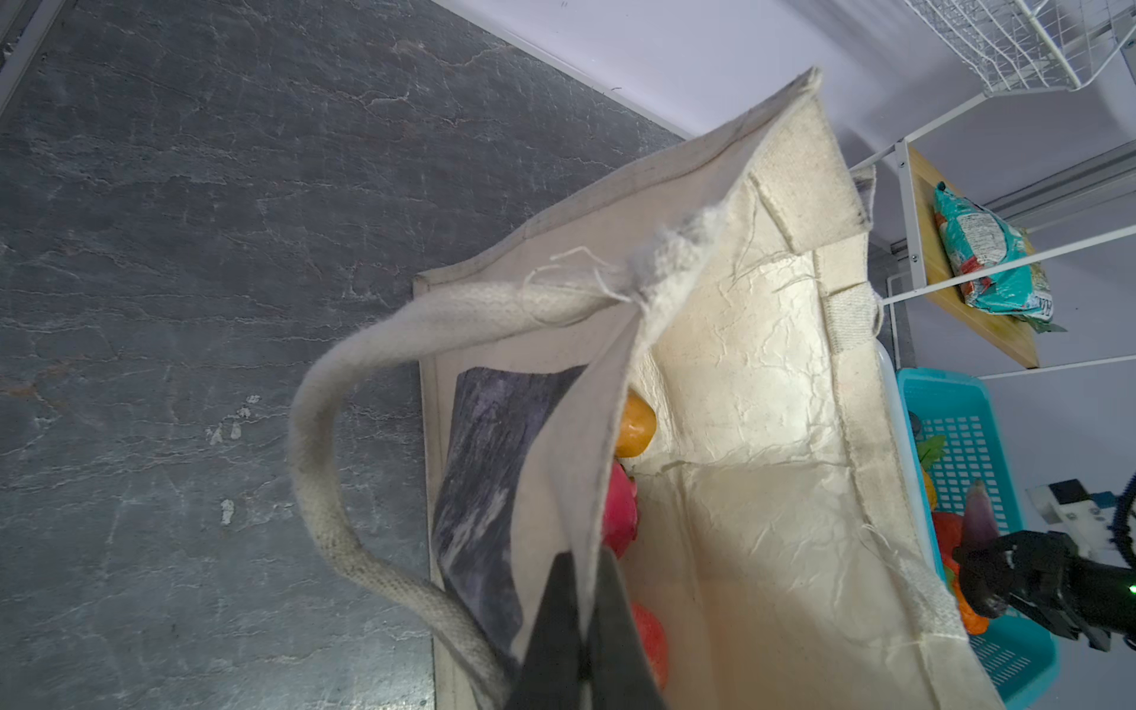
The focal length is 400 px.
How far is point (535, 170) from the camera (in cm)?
43.0
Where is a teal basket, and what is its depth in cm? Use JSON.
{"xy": [944, 397], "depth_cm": 59.1}
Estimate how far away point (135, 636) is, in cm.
22.8
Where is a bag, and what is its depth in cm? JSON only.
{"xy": [799, 526], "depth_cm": 26.9}
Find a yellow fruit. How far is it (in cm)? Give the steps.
Pixel: (636, 427)
Edge pixels: (631, 457), (644, 401)
Size in pixels = √((644 − 631)² + (457 − 401)²) = 57 px
Real size ≈ 4.4 cm
Depth = focal length × real size / size in pixels = 400 × 4.4 / 57 = 30.9 cm
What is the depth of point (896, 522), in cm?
24.3
